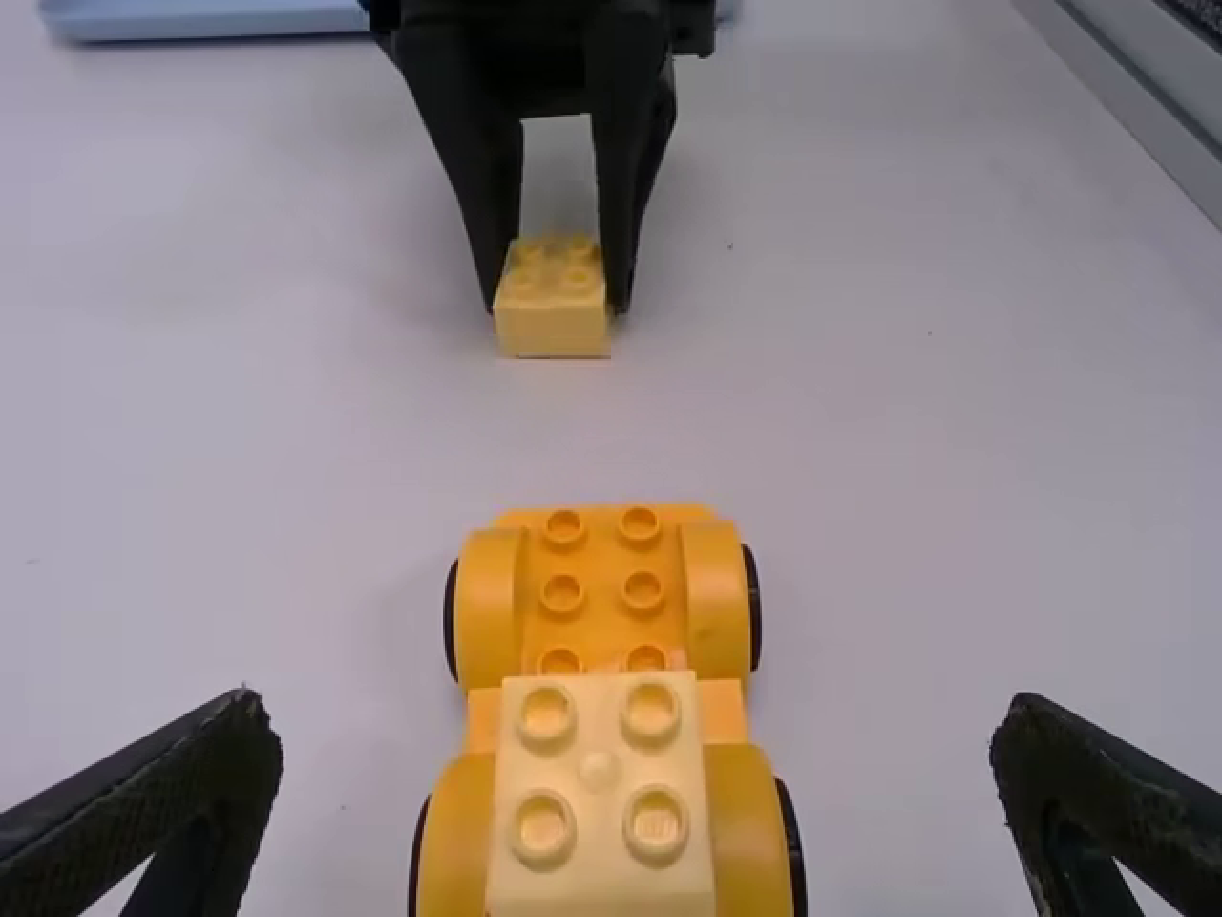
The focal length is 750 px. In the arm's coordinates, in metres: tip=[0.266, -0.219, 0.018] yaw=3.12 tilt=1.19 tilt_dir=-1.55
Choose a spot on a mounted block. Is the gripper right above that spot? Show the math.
Mounted block: pixel (602, 812)
Going straight down, the gripper lands at: (643, 790)
Offset right in the picture ~ -0.006 m
Offset up in the picture ~ -0.003 m
Picture right, in the arm's axes = (cos(yaw), sin(yaw)) = (cos(3.12), sin(3.12)) = (-1.000, 0.022)
Picture up, in the arm's axes = (-sin(yaw), cos(yaw)) = (-0.022, -1.000)
Move = offset right * picture right + offset up * picture up = -0.006 * (-1.000, 0.022) + (-0.003) * (-0.022, -1.000) = (0.006, 0.003) m
New position = tip + move = (0.266, -0.219) + (0.006, 0.003) = (0.272, -0.216) m
Distance to move = sqrt(0.006**2 + 0.003**2) = 0.007 m
Lined up (within 0.02 m)? 0.007 < 0.02, so yes
